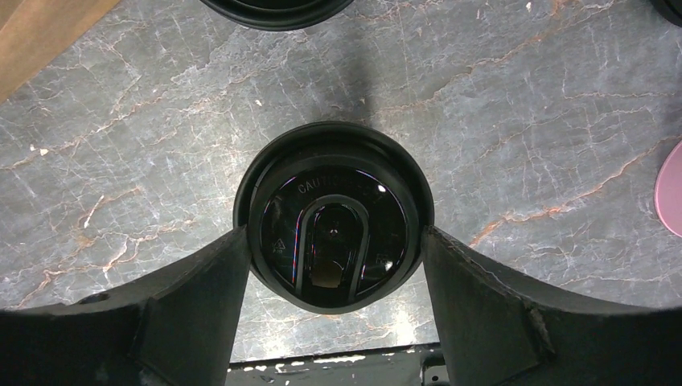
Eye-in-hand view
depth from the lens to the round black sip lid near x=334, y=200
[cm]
About 13.7 centimeters.
